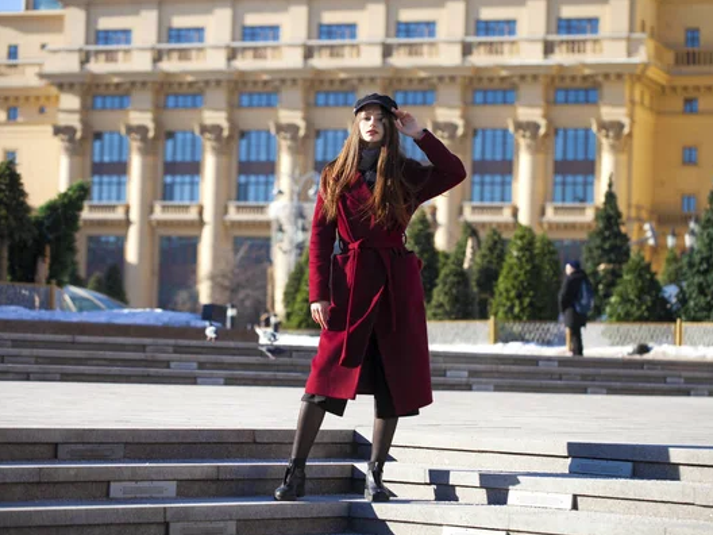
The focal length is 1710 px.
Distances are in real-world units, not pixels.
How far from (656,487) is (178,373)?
413 inches

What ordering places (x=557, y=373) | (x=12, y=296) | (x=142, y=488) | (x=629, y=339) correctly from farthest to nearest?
1. (x=629, y=339)
2. (x=12, y=296)
3. (x=557, y=373)
4. (x=142, y=488)

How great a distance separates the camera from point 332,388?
27.4 ft

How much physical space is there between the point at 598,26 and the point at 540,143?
5712 mm

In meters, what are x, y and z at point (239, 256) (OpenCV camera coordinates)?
(-5.23, -0.51, 76.79)

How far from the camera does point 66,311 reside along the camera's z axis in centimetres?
2731

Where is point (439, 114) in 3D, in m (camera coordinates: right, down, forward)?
(3.69, -6.81, 76.11)

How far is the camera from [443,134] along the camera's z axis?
247 ft

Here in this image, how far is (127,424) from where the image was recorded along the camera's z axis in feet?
32.0

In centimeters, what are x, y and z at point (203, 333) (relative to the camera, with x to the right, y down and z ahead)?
(-228, 97, 2545)

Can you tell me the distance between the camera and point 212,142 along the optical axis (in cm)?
7987

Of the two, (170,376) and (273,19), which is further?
(273,19)

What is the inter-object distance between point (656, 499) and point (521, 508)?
0.64m

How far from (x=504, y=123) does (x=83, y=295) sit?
44.3 meters

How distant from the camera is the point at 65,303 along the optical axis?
97.2 feet

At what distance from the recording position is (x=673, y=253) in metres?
56.1

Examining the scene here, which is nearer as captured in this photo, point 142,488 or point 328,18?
point 142,488

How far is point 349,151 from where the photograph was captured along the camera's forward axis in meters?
8.60

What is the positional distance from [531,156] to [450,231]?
4.93 meters

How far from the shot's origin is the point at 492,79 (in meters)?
75.8

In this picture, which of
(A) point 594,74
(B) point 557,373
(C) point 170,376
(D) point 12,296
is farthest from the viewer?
(A) point 594,74

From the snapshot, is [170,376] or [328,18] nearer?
[170,376]

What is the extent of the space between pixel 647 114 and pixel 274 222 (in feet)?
62.8
